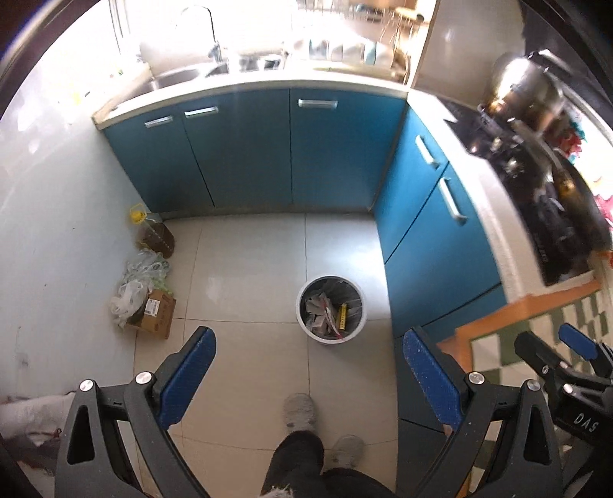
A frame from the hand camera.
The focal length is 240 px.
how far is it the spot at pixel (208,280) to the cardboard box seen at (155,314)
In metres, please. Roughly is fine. Close to 0.31 m.
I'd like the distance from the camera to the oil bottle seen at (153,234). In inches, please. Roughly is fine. Its depth is about 37 in.
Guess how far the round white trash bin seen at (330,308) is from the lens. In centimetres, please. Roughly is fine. 89 cm or so.
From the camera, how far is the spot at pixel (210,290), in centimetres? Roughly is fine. Looks like 102 cm.
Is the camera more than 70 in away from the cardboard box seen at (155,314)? no
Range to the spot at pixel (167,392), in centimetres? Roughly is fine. It's about 6 cm away.
